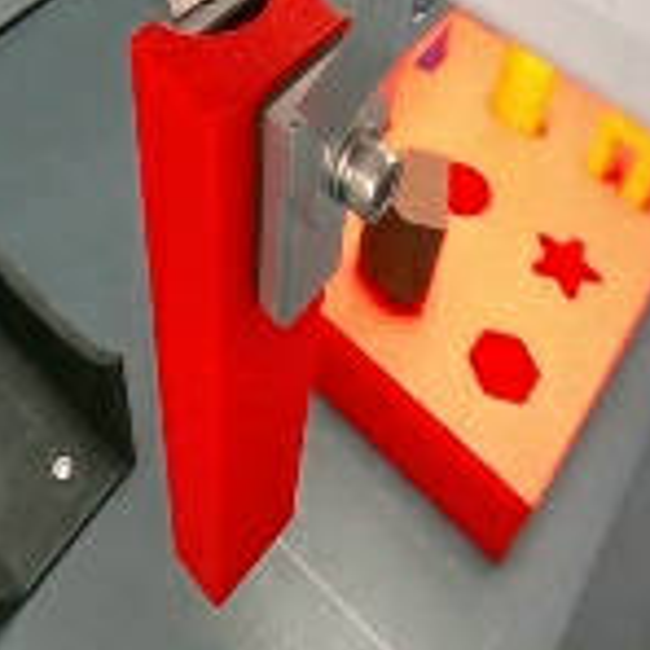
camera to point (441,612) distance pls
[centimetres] 34.7cm from the camera.
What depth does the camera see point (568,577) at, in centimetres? The camera is 36.7cm from point (568,577).
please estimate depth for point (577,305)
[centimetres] About 38.7cm.
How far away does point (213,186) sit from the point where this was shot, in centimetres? That's 13.7cm.
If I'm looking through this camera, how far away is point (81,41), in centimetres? 52.1cm.
